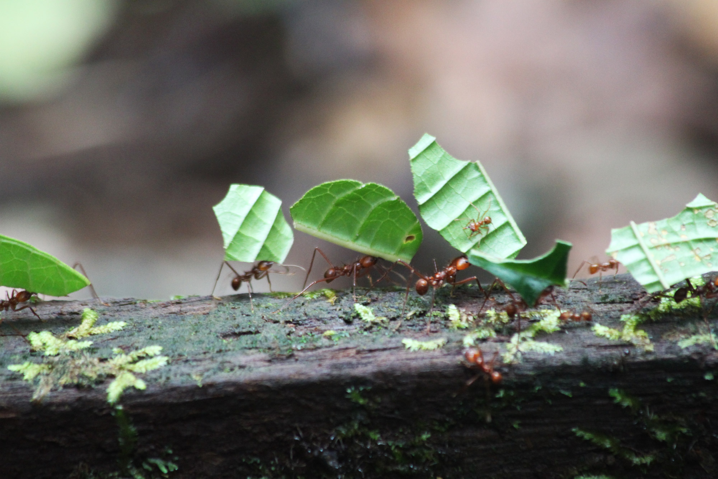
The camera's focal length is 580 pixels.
How big is the pale green moss sprig at <82, 364> along its longest side? In centimeters, please.
2.1 centimeters

